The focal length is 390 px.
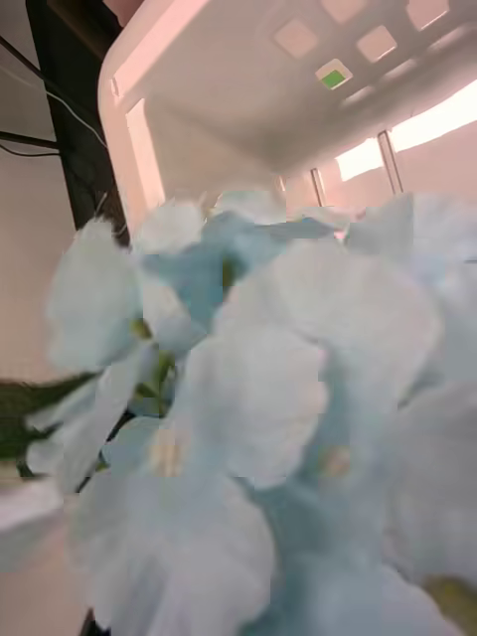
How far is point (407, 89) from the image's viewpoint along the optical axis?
0.719 feet

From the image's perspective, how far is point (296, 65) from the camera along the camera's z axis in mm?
206

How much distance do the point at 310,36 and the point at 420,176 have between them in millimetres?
96

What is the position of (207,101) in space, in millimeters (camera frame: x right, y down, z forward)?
(-17, -124, 221)

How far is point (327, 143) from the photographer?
25.4 cm

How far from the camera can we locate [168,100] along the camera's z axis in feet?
0.701

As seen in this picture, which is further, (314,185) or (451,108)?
(314,185)

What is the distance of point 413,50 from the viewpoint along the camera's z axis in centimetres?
20.6

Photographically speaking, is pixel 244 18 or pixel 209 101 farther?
pixel 209 101

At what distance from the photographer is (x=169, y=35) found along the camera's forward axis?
180mm

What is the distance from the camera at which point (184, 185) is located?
225 millimetres

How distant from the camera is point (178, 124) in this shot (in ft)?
0.743

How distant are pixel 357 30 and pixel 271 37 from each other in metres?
0.043

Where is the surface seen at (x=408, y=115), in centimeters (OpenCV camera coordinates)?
(9.9, -11.6, 22.1)

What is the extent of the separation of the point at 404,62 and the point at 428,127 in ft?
0.125

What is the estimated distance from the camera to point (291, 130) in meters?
0.256

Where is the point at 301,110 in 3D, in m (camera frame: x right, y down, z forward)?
(0.041, -0.130, 0.242)

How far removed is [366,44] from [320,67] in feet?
0.080

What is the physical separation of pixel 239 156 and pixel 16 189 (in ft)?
5.418

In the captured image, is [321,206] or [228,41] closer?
[228,41]
